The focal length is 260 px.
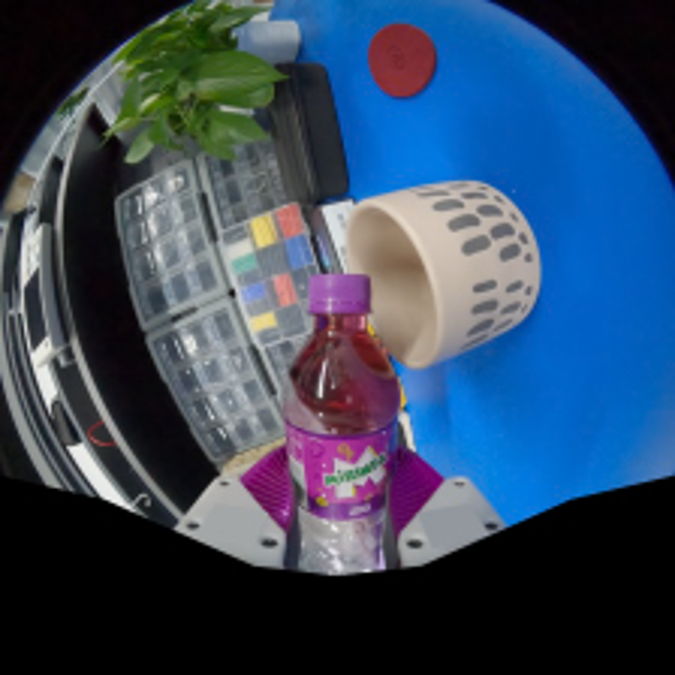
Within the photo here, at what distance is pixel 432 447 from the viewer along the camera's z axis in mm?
388

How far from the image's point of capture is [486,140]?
0.107 m

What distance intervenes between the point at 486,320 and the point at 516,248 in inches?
1.64

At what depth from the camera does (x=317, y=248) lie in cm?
36.5

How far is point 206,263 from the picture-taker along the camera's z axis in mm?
386

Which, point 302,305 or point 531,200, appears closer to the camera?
point 531,200

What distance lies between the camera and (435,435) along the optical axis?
36.2 cm

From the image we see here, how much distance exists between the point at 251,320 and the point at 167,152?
0.547 m

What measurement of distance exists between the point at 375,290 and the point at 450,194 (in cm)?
8.6

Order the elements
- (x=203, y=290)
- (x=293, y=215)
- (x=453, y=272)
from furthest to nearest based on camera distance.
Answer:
(x=203, y=290), (x=293, y=215), (x=453, y=272)

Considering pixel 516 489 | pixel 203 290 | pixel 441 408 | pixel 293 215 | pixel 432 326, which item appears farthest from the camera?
pixel 203 290

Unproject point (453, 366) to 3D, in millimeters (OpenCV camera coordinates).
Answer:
(121, 31, 259)

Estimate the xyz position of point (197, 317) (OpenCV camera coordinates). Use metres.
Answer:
(-0.234, -0.031, 0.394)

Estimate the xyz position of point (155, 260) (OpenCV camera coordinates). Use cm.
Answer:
(-31.3, -13.0, 35.6)

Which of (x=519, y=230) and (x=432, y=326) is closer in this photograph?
(x=519, y=230)

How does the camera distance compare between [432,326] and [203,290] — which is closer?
[432,326]

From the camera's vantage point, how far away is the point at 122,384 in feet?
1.040

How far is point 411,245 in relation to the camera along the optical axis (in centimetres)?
17.3

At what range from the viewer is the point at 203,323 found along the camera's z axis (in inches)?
15.71

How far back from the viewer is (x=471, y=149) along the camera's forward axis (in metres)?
0.123

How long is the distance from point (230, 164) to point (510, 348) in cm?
49.1

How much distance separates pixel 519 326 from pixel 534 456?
0.403 ft

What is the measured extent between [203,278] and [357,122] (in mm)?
329
